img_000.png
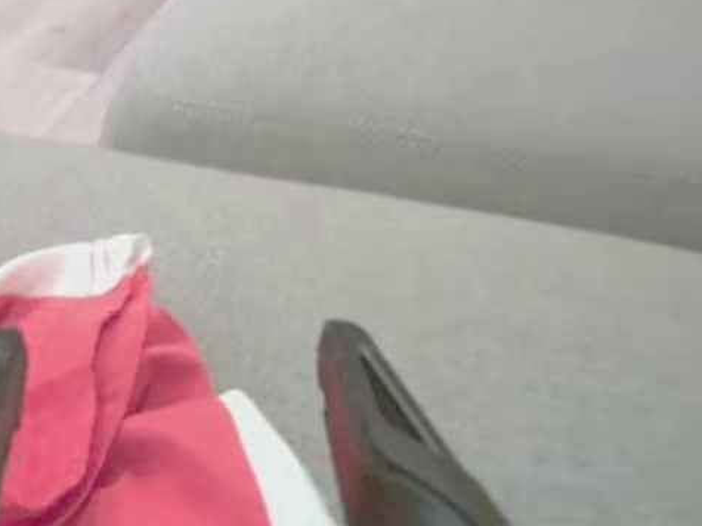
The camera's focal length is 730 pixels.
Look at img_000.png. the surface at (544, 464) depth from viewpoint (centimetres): 23.3
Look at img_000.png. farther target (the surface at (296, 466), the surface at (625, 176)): surface at (625, 176)
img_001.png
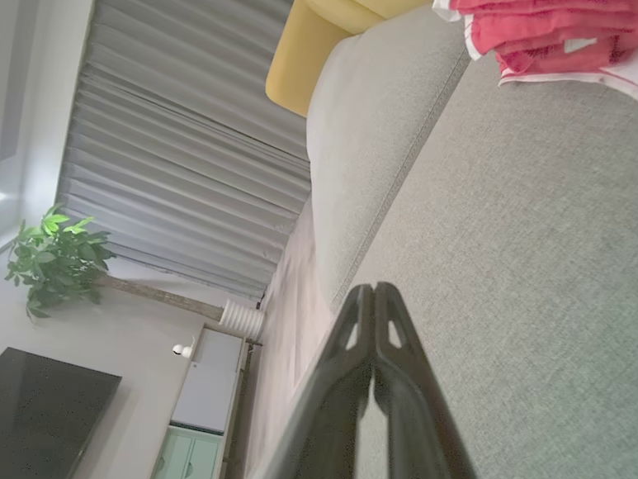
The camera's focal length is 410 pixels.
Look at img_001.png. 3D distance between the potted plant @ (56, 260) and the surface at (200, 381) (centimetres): 146.5
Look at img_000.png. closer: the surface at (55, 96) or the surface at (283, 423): surface at (283, 423)
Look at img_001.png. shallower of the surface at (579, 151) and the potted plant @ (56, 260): surface at (579, 151)
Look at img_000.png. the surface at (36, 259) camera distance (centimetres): 20.0
